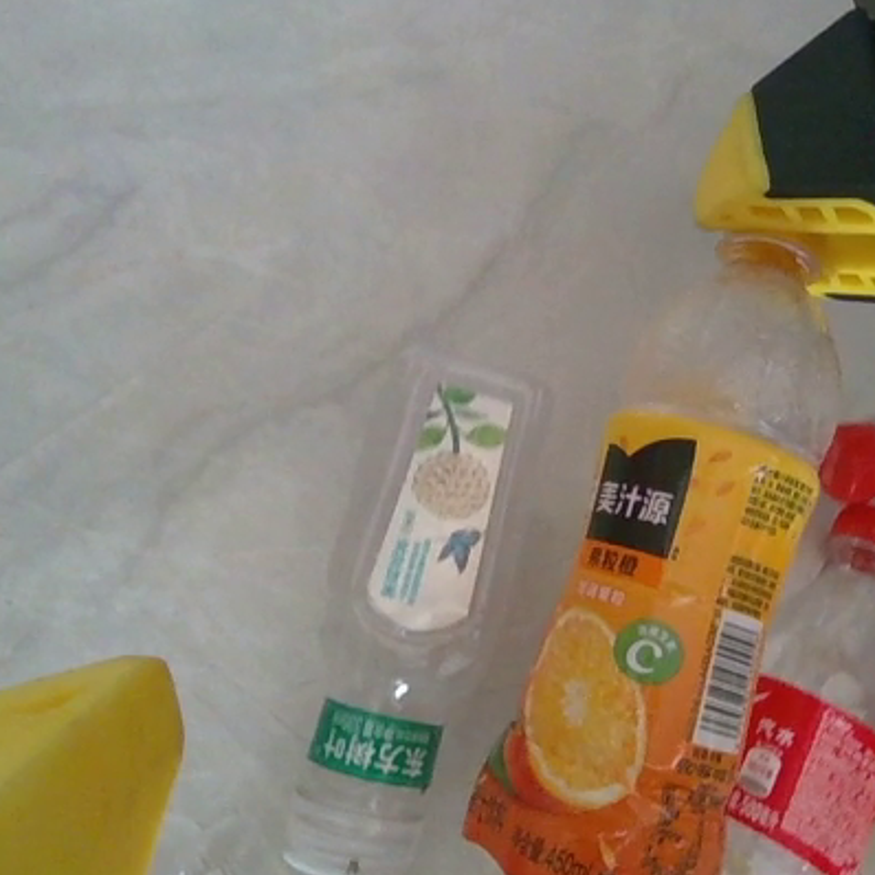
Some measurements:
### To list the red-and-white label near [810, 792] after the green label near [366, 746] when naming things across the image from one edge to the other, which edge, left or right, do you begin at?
left

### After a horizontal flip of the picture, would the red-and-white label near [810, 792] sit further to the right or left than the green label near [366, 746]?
left

